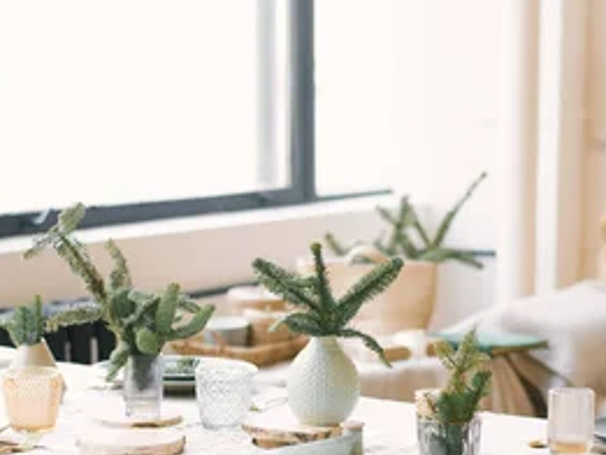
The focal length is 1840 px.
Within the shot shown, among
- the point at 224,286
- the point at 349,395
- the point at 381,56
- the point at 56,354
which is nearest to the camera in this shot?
the point at 349,395

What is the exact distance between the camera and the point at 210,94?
5847 mm

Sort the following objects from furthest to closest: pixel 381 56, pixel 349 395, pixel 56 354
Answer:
pixel 381 56, pixel 56 354, pixel 349 395

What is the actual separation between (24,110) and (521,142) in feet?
5.47

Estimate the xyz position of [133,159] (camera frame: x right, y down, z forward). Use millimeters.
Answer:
(-506, -204, 5507)

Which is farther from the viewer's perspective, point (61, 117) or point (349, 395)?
point (61, 117)

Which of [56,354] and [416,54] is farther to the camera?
[416,54]

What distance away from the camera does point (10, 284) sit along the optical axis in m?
4.76

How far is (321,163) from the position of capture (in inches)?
251

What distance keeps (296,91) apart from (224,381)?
3.26 metres

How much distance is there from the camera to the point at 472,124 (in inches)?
246

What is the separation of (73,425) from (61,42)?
7.88 feet

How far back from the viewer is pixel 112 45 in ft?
17.8

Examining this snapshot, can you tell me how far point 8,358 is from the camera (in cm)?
366

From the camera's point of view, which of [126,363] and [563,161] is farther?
[563,161]

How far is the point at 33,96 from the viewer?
5.11 meters

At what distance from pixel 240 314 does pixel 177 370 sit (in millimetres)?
1526

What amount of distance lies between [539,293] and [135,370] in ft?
9.80

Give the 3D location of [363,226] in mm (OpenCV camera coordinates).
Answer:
(201, -4, 6130)

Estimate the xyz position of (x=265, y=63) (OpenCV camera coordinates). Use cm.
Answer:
(-12, -54, 608)

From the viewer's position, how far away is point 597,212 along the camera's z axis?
5.96 m

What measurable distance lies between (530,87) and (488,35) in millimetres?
400

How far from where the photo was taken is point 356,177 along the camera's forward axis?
6.51 meters
